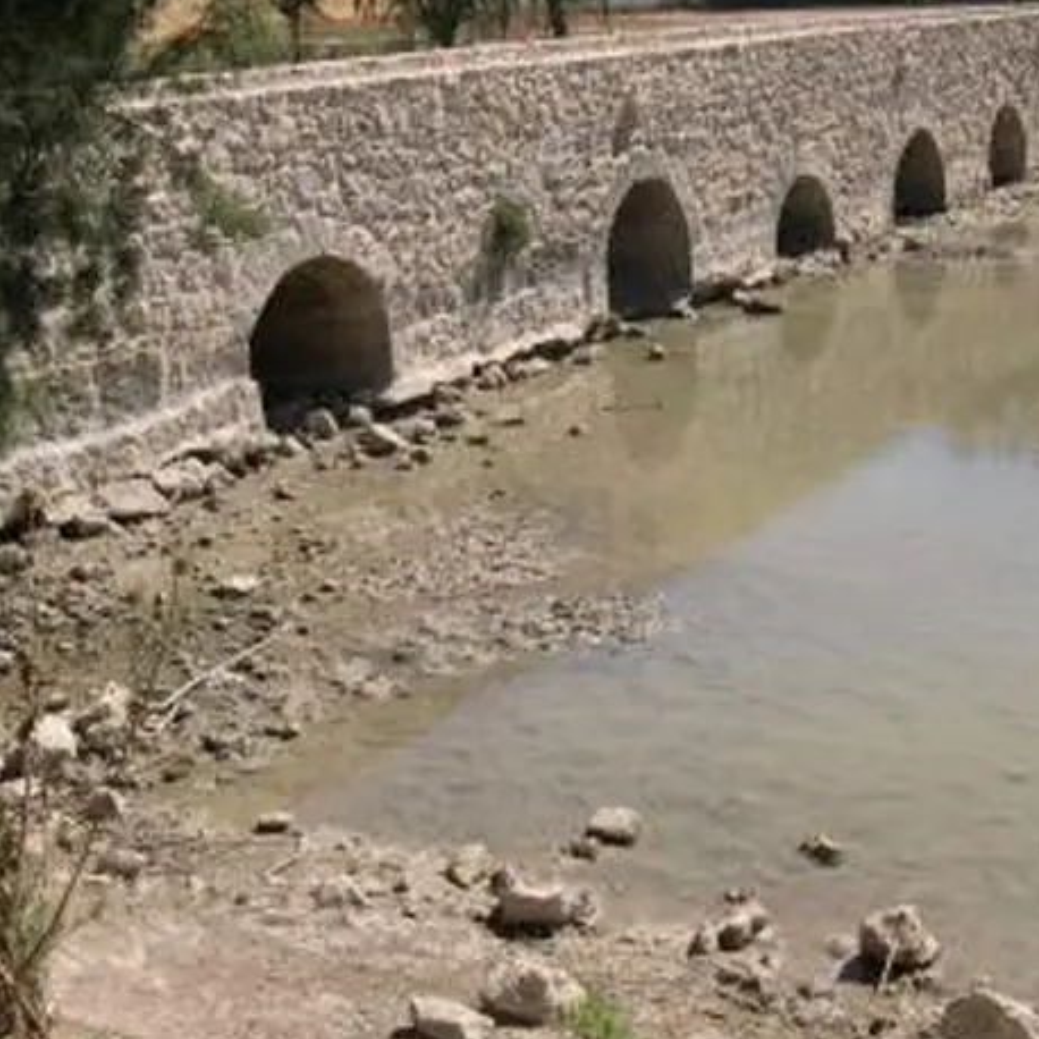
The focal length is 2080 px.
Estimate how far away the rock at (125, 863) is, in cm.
683.2
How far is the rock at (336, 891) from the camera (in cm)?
679.7
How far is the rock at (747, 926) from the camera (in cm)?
670.7
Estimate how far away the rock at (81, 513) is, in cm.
1056.6
